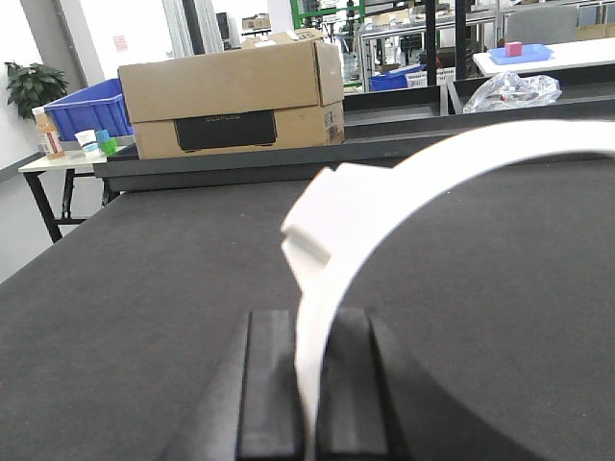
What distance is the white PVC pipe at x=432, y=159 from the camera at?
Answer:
About 3.8 in
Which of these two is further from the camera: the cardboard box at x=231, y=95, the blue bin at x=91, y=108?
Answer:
The blue bin
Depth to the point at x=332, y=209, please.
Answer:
About 3.9 in
